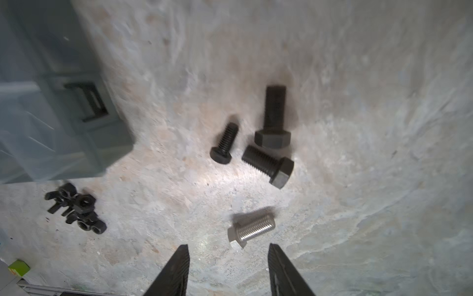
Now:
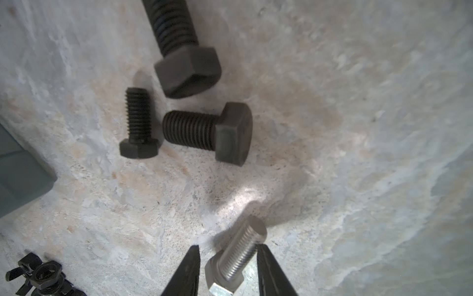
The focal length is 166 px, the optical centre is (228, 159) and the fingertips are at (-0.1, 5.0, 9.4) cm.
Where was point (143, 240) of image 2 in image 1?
[182, 202]
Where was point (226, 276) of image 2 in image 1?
[240, 239]
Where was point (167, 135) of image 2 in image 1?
[245, 159]
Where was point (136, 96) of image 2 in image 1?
[233, 130]
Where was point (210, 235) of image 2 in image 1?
[233, 213]
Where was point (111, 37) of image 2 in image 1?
[229, 90]
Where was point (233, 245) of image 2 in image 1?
[252, 223]
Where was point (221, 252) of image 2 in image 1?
[239, 225]
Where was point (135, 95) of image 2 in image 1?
[233, 129]
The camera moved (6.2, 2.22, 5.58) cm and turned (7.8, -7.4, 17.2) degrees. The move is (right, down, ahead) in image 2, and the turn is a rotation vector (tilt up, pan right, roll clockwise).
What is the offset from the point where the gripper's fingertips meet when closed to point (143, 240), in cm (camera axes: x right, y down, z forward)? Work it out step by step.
In image 1: (182, 202)
Lens distortion: small
With the camera's turn undone = (182, 202) rotated by (-7.8, 7.4, -17.2) degrees = (221, 235)
Parallax in x = 221 − 143 = 78 px
Pixels from centre = 221 − 228 = -7 px
Depth = (focal length × move right − pixels from centre × move ahead) / parallax = (166 × 6.2 − (-7) × 5.58) / 78 = (1029.2 − (-39.06)) / 78 = 1068.26 / 78 = 13.7 cm
Right of the camera ≈ -7.0 cm
Down from the camera ≈ 6.2 cm
From the fingertips = (right, down, depth) − fingertips = (-7.0, 6.2, 13.7) − (-0.1, 5.0, 9.4) = (-6.9, 1.2, 4.3) cm
Between the fingers? no
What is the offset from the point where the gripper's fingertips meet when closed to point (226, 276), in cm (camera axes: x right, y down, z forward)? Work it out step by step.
In image 1: (240, 239)
Lens distortion: small
With the camera's turn undone = (240, 239) rotated by (-7.8, 7.4, -17.2) degrees = (293, 260)
Parallax in x = 293 − 226 = 67 px
Pixels from centre = 293 − 228 = 65 px
Depth = (focal length × move right − pixels from centre × move ahead) / parallax = (166 × 6.2 − 65 × 5.58) / 67 = (1029.2 − 362.7) / 67 = 666.5 / 67 = 9.9 cm
Right of the camera ≈ -0.1 cm
Down from the camera ≈ 6.6 cm
From the fingertips = (right, down, depth) − fingertips = (-0.1, 6.6, 9.9) − (-0.1, 5.0, 9.4) = (0.0, 1.6, 0.5) cm
Between the fingers? maybe
